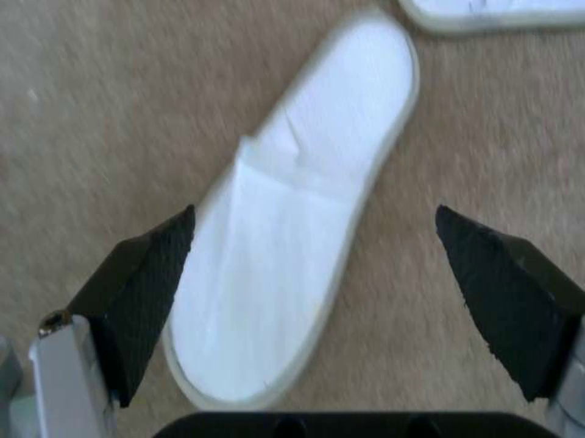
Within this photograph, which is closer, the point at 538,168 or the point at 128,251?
the point at 128,251

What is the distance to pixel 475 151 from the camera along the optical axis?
0.778 ft

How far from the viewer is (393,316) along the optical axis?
0.211 m

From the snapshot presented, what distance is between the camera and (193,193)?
217mm

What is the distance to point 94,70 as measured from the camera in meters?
0.227

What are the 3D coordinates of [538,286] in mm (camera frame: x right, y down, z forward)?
(64, 13, 75)

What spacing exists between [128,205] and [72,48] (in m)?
0.109

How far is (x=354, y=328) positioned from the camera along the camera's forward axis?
0.207 meters

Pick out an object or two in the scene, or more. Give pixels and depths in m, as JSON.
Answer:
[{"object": "white slipper", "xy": [292, 243], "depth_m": 0.188}]

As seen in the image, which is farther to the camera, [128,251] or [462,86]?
[462,86]

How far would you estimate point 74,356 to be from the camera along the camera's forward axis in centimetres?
6.2

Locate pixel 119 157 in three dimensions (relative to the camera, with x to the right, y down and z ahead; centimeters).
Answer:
(-12.7, -3.5, 21.7)

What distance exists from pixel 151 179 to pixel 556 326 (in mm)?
225

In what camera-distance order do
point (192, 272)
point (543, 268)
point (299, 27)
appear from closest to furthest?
1. point (543, 268)
2. point (192, 272)
3. point (299, 27)

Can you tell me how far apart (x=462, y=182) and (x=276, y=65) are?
16.4cm

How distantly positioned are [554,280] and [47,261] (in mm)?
267

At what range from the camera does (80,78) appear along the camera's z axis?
225 mm

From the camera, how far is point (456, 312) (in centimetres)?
21.4
